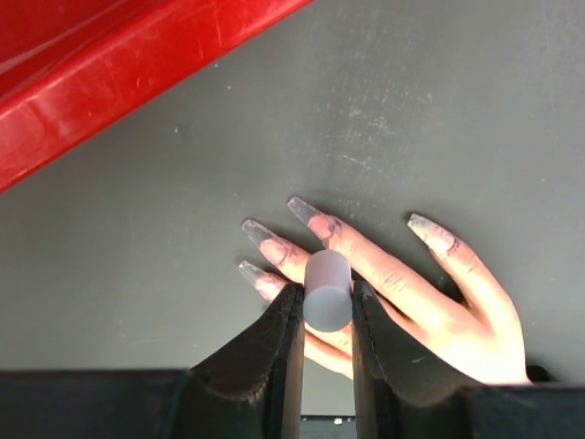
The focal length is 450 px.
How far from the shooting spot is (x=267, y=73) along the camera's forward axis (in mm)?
173

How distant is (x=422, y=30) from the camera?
17.6 centimetres

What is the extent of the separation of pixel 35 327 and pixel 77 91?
0.149 meters

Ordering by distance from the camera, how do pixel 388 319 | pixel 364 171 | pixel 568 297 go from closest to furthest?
1. pixel 388 319
2. pixel 364 171
3. pixel 568 297

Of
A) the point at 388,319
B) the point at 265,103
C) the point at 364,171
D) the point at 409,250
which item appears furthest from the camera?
the point at 409,250

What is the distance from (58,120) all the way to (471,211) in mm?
185

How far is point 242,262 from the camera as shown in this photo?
0.669 feet

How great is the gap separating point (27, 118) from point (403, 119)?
14.2cm

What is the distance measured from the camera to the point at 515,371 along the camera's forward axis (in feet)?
0.743

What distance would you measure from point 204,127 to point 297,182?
0.146 ft

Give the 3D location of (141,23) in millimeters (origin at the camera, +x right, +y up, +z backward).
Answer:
(-29, 37, -88)

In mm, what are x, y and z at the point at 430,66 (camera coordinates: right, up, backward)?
(57, 63, -183)

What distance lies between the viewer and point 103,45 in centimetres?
8.9

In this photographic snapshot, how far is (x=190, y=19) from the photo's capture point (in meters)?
0.089

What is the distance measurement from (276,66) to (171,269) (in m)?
0.097

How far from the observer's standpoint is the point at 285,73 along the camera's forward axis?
174 millimetres

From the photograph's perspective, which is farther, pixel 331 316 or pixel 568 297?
pixel 568 297

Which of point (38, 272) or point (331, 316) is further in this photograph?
point (38, 272)

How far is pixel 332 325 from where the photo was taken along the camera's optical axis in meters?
0.135

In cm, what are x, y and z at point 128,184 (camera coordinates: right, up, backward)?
(-6.4, 1.3, -18.1)

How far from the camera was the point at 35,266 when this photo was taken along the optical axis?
18.9 centimetres

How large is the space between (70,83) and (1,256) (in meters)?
0.125

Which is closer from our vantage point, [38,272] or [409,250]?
[38,272]
